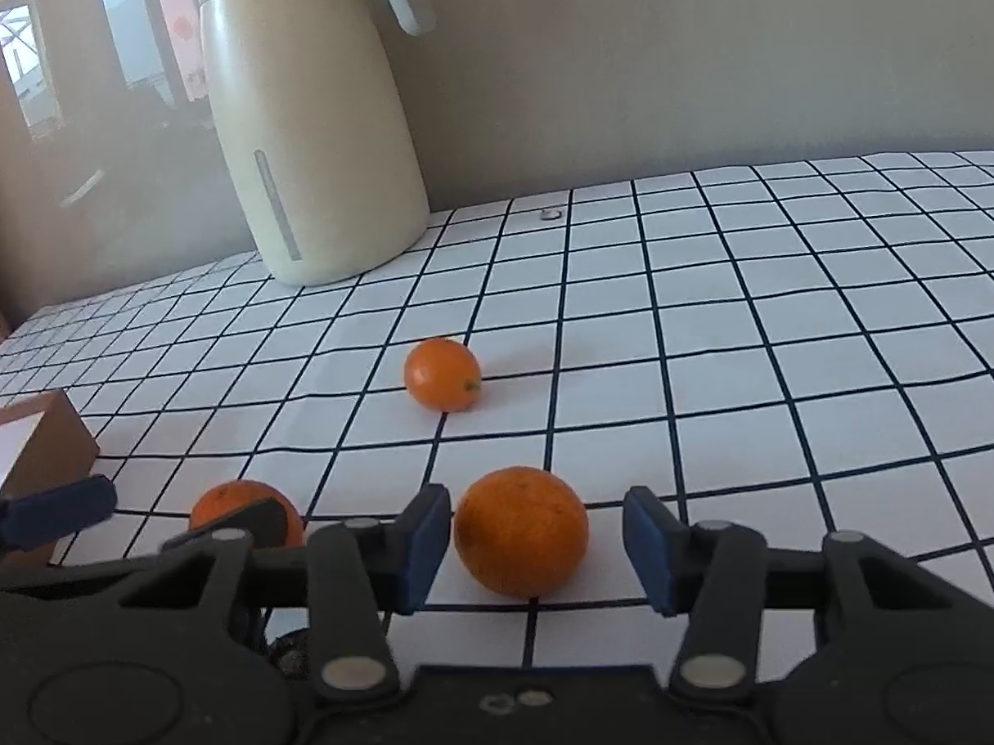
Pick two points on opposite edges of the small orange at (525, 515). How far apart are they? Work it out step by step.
Actual span ≈ 3.7 cm
Opposite edges: (500, 592), (541, 470)
Apparent span = sqrt((541 - 500)^2 + (592 - 470)^2) = 129 px
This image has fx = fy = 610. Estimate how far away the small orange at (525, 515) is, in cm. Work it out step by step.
Depth = focal length * actual span / apparent span = 610 * 3.7 / 129 = 17.5 cm
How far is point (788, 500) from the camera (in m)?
0.183
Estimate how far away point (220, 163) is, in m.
0.480
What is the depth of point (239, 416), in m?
0.289
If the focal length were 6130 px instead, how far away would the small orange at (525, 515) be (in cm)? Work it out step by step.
Depth = focal length * actual span / apparent span = 6130 * 3.7 / 129 = 175.8 cm
